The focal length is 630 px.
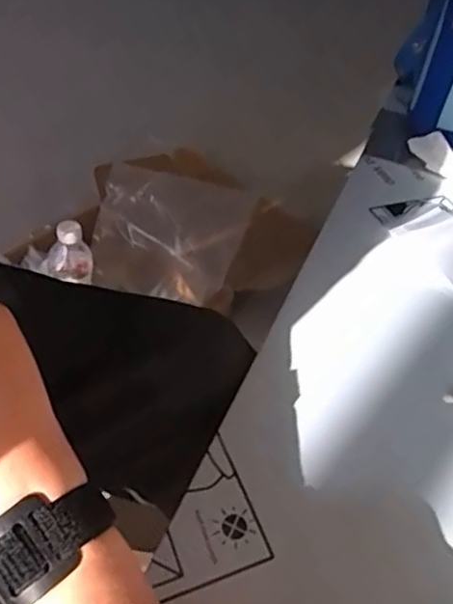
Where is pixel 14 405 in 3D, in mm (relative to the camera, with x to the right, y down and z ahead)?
(-89, 43, 278)

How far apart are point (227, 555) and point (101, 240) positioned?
0.88 metres

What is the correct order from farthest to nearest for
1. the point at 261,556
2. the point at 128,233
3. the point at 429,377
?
the point at 128,233
the point at 429,377
the point at 261,556

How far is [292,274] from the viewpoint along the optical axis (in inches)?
53.68

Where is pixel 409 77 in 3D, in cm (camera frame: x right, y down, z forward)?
(22.8, -28.0, 76.2)

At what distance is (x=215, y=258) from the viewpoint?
3.510 feet

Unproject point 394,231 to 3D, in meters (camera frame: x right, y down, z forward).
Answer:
(0.149, -0.063, 0.551)

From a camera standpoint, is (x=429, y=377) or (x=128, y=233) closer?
(x=429, y=377)

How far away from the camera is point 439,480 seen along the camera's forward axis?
0.39 metres

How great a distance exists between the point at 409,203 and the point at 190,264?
1.717 ft

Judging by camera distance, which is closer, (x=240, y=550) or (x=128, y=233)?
(x=240, y=550)

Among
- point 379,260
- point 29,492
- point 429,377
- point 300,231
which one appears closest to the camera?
point 29,492

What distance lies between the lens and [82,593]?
265mm

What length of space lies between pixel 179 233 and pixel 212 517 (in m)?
0.76

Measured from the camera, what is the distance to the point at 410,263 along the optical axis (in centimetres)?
53.3

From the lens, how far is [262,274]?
4.650ft

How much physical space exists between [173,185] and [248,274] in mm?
380

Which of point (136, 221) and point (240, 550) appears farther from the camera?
point (136, 221)

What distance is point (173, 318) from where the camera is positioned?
0.44 metres

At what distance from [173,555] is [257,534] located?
4.7 centimetres

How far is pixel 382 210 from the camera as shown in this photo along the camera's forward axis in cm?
58.4

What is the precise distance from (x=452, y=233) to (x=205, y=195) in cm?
62.4

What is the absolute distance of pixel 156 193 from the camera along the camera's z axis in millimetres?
1108
